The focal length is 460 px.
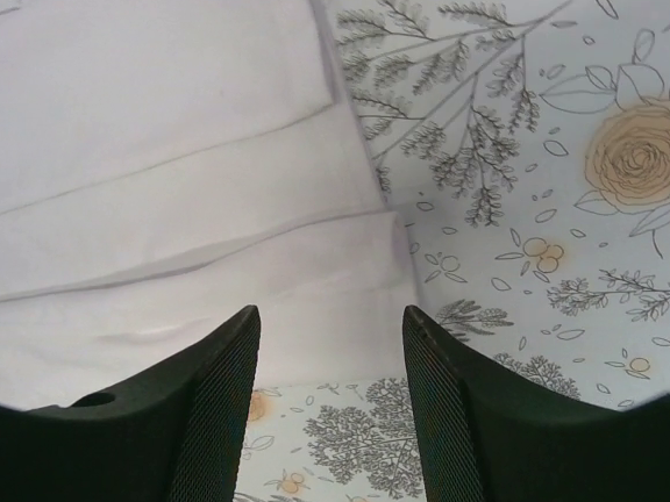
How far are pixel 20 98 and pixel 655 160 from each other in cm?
30.4

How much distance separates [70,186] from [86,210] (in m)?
0.016

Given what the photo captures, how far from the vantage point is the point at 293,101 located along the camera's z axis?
0.666 feet

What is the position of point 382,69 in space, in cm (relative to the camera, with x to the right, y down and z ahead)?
(1.9, -7.5, 18.8)

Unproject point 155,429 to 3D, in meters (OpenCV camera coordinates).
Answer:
(-0.025, 0.025, 0.063)

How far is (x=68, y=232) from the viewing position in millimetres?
268

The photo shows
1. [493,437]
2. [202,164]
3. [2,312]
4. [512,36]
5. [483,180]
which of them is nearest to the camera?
[493,437]

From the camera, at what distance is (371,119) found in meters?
0.196

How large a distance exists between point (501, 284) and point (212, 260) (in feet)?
0.483

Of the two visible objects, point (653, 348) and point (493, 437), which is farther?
point (653, 348)

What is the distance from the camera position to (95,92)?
9.06 inches

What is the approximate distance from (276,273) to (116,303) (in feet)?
0.368

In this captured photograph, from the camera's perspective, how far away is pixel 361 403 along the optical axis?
0.252m

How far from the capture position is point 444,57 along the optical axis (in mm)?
180

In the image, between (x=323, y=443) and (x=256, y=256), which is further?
(x=323, y=443)

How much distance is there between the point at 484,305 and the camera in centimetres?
21.1

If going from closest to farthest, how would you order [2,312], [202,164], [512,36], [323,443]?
[512,36] < [202,164] < [323,443] < [2,312]

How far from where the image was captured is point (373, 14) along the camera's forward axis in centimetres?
18.2

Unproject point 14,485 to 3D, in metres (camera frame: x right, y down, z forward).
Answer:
(-0.029, 0.021, 0.041)

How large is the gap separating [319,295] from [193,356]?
0.137m

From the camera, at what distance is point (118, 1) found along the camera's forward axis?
0.689 ft

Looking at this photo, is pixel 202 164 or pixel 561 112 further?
pixel 202 164

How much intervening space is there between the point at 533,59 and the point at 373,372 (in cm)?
16.3
